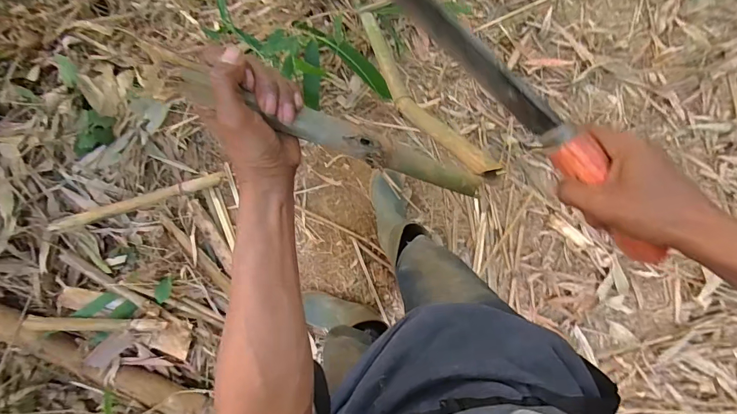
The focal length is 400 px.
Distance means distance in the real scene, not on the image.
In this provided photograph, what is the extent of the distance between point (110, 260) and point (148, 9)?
145.4cm

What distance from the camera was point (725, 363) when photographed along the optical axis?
1170 mm

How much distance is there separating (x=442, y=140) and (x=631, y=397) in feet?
3.588

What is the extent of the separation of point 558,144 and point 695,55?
1.684m

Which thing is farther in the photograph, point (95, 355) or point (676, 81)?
point (676, 81)

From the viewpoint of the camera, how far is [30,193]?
1158mm

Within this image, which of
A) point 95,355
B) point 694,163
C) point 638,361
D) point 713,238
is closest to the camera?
point 713,238

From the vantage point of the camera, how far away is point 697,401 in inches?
45.56

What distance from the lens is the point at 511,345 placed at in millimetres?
384

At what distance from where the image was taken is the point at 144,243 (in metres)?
1.199

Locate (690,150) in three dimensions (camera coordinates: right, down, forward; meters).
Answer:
(1.132, -0.198, 1.395)

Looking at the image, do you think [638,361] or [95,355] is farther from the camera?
[638,361]

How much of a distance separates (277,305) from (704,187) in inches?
64.45

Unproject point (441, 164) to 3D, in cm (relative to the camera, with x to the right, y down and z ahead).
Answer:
(8.4, -4.9, 45.6)

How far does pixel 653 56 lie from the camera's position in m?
1.505

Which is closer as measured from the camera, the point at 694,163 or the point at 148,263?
the point at 148,263

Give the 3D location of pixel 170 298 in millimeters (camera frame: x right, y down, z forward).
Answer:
(-559, 259, 1119)

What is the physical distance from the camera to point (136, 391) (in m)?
1.135

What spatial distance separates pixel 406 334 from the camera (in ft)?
1.409

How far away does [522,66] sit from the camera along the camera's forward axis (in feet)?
4.754

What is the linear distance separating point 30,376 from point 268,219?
1.317 meters

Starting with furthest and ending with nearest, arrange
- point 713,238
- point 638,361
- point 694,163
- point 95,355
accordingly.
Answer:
point 694,163 → point 638,361 → point 95,355 → point 713,238

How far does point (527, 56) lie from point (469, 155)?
1.134 metres
